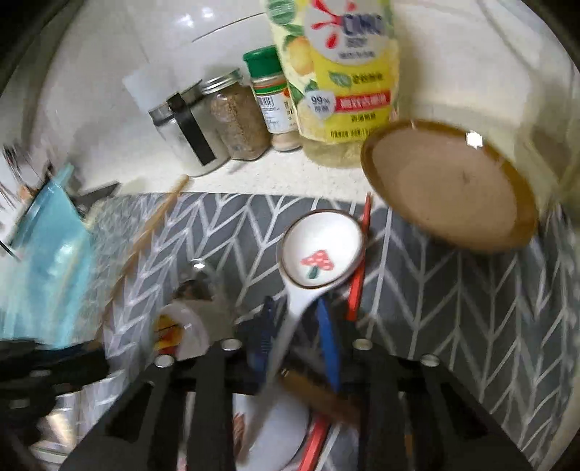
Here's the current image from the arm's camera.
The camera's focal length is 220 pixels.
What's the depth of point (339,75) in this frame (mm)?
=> 116 mm
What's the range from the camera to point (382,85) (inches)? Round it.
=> 5 in
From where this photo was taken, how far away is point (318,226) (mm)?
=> 144 mm
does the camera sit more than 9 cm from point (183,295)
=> Yes
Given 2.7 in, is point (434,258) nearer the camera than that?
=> No
